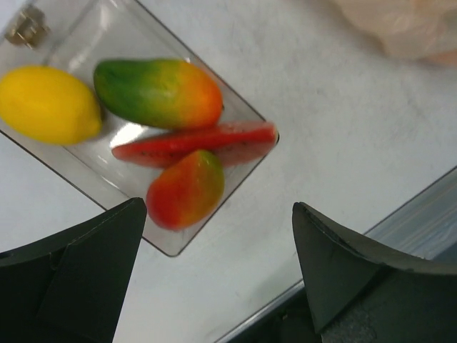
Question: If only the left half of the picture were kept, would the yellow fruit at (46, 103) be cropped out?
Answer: no

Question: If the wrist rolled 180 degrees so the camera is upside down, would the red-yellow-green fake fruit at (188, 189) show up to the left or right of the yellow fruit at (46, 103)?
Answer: left

